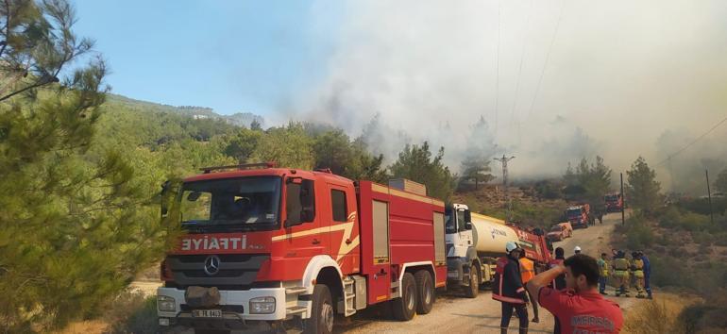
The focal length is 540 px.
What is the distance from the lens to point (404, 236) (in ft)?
37.2

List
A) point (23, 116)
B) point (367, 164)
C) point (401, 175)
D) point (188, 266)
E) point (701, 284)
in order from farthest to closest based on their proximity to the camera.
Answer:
point (401, 175) → point (367, 164) → point (701, 284) → point (188, 266) → point (23, 116)

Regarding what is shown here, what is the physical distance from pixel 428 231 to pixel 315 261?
536cm

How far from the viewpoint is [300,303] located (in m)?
7.50

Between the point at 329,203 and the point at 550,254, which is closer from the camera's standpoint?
the point at 329,203

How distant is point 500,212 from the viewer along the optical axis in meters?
73.4

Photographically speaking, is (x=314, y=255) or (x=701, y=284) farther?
(x=701, y=284)

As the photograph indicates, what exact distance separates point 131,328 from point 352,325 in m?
4.07

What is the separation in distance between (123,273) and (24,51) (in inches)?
123

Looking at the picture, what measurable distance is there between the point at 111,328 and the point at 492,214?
6477cm

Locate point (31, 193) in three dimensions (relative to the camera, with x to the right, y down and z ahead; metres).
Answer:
(-3.71, 0.30, 5.99)

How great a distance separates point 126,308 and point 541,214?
68819mm

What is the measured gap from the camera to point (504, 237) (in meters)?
20.0

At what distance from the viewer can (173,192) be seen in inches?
314

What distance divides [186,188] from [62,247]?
212 centimetres

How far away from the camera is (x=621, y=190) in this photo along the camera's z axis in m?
67.3

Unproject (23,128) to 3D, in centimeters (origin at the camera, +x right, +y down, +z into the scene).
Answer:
(-384, -43, 604)

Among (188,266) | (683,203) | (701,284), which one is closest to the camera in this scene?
(188,266)

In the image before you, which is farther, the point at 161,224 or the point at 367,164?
the point at 367,164

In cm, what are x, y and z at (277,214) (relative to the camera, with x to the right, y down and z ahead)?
(-119, 66, 739)

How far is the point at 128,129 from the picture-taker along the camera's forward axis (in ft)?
67.1

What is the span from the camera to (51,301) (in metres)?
5.85

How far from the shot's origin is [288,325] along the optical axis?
24.6ft
